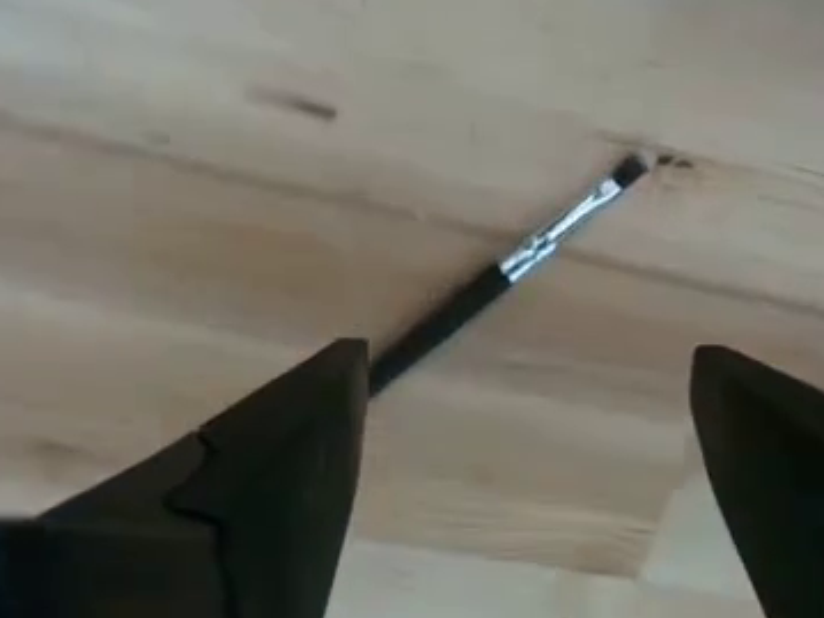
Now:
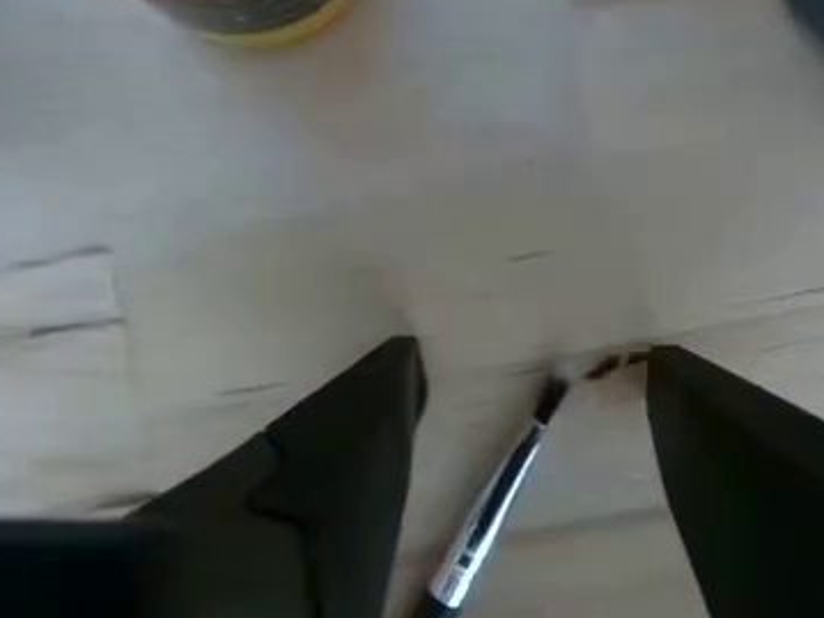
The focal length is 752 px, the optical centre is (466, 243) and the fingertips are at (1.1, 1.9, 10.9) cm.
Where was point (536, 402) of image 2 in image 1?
[614, 167]
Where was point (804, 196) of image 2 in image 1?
[823, 105]
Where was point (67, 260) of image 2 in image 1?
out of view
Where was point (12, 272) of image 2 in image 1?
out of view
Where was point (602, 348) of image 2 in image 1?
[667, 149]
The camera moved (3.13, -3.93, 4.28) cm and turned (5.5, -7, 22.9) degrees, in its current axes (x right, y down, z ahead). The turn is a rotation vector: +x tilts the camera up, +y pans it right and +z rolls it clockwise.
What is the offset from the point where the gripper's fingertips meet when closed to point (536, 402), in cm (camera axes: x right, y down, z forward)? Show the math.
Same point in image 1: (614, 167)
Lens distortion: small
With the camera's turn undone = (614, 167) rotated by (-5.5, 7, -22.9) degrees = (680, 166)
Disparity in y = 166 − 402 = -236 px
Pixels from centre = 166 − 243 = -77 px
Depth = (focal length × move down − pixels from centre × move ahead) / disparity = (752 × (-3.93) − (-77) × 4.28) / (-236) = (-2955.36 − (-329.56)) / (-236) = -2625.8 / (-236) = 11.1 cm
Right of the camera = (x − centre x) × depth / focal length = (536 − 466) × 11.1 / 752 = 1.0 cm
Down from the camera = (y − centre y) × depth / focal length = (402 − 243) × 11.1 / 752 = 2.3 cm
Offset = (right, down, depth) − fingertips = (1.0, 2.3, 11.1) − (1.1, 1.9, 10.9) = (-0.1, 0.4, 0.2) cm
Between the fingers? yes
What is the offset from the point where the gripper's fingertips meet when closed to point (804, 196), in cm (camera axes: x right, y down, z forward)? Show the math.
Same point in image 1: (823, 105)
Lens distortion: small
With the camera's turn undone = (823, 105) rotated by (-5.5, 7, -22.9) degrees = (858, 20)
Disparity in y = 20 − 196 = -176 px
Pixels from centre = 20 − 243 = -223 px
Depth = (focal length × move down − pixels from centre × move ahead) / disparity = (752 × (-3.93) − (-223) × 4.28) / (-176) = (-2955.36 − (-954.44)) / (-176) = -2000.92 / (-176) = 11.4 cm
Right of the camera = (x − centre x) × depth / focal length = (804 − 466) × 11.4 / 752 = 5.1 cm
Down from the camera = (y − centre y) × depth / focal length = (196 − 243) × 11.4 / 752 = -0.7 cm
Offset = (right, down, depth) − fingertips = (5.1, -0.7, 11.4) − (1.1, 1.9, 10.9) = (4.0, -2.6, 0.5) cm
Between the fingers? no
